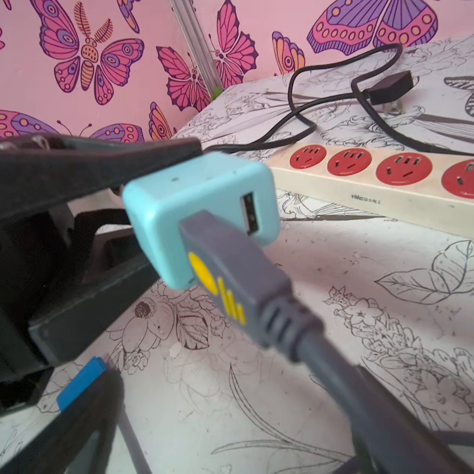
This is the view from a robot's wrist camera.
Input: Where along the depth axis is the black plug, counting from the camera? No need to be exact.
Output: approximately 28 centimeters
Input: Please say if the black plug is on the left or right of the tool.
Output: right
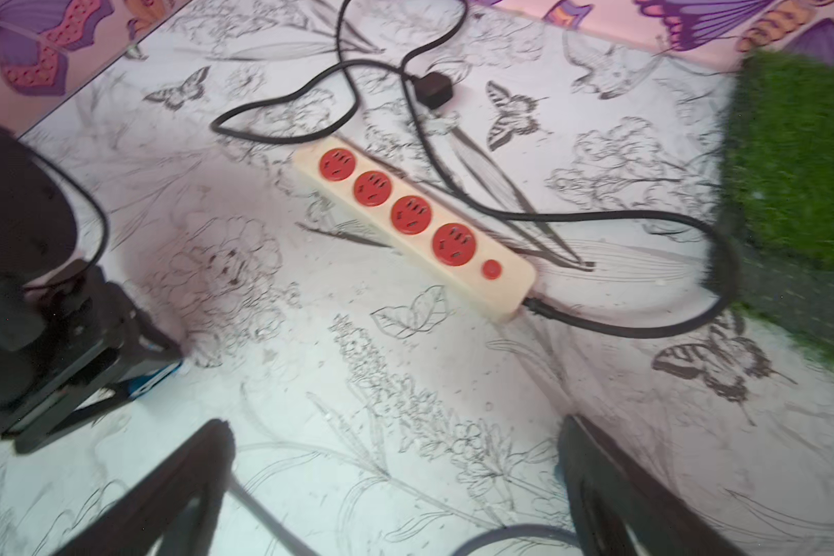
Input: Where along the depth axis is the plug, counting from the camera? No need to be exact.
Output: approximately 36 centimeters
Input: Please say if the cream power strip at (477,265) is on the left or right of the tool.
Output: right
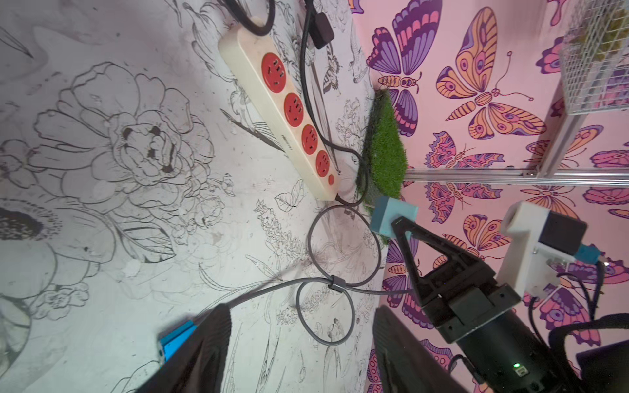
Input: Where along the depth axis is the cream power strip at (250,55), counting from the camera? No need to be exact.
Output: approximately 21 centimeters
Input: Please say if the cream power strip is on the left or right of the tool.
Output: left
